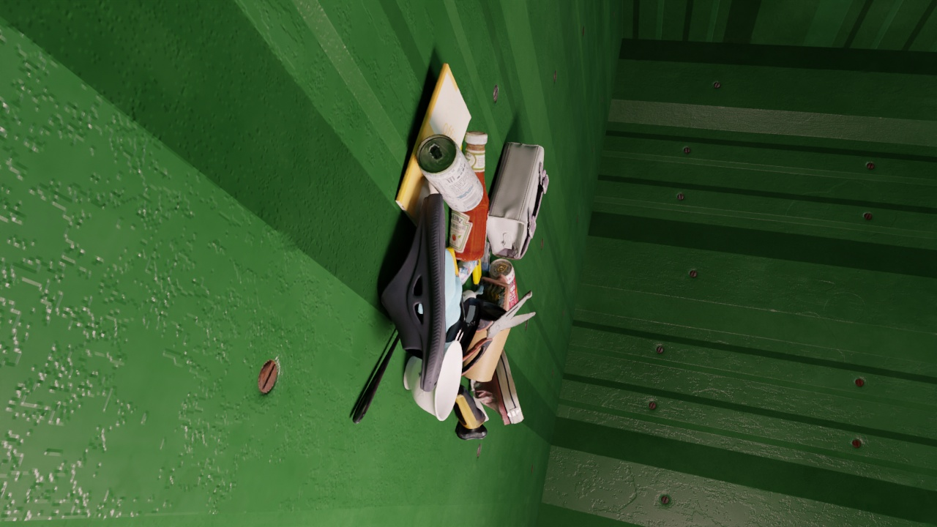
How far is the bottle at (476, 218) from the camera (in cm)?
106.7
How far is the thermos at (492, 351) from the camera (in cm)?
126.8
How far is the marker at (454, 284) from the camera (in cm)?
108.3
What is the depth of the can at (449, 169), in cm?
91.5
